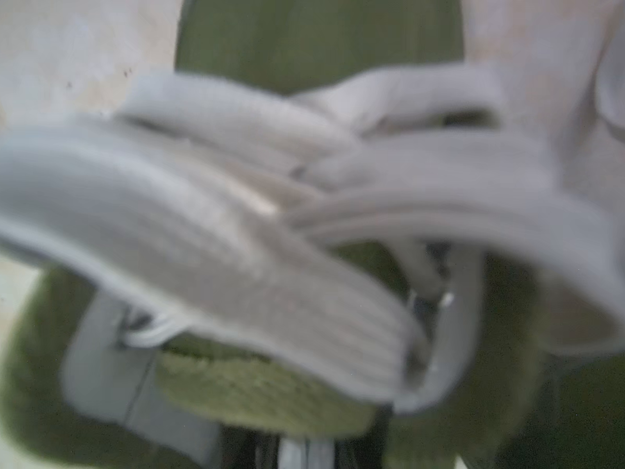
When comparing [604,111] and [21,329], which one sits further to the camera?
[604,111]

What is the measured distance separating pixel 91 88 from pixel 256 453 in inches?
6.14

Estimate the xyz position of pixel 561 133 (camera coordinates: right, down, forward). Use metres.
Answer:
(0.107, -0.040, 0.116)

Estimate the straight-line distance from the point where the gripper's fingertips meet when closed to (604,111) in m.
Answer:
0.162

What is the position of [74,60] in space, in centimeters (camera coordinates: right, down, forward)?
(-10.9, -7.4, 12.2)

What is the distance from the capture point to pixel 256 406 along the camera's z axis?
59 mm

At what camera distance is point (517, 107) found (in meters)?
0.116

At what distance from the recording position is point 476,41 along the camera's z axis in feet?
0.376

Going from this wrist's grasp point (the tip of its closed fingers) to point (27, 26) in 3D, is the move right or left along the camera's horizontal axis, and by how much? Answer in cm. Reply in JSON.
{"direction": "left", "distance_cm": 12.9}

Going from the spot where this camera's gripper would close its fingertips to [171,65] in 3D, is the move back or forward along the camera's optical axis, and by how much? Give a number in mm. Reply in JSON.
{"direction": "forward", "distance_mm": 28}

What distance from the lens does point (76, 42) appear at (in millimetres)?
122

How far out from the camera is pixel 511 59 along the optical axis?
0.115 m

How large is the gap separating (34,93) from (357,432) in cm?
18.7

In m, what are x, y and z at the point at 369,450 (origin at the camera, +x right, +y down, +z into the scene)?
(0.014, 0.049, 0.062)

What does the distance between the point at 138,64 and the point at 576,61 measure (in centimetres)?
18.9

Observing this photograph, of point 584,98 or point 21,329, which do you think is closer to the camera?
point 21,329

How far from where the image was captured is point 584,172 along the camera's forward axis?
4.59 inches

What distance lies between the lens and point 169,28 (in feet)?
0.391

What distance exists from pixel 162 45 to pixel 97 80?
3.4cm

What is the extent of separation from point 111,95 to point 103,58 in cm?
1.5

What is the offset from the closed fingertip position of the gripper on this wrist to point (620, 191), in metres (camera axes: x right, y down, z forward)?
(0.134, -0.072, 0.024)

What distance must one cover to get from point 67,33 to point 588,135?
23.3 centimetres

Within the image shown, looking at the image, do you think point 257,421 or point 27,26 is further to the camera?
point 27,26

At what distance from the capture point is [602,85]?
0.114m

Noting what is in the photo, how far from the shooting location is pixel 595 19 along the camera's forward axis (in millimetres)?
113
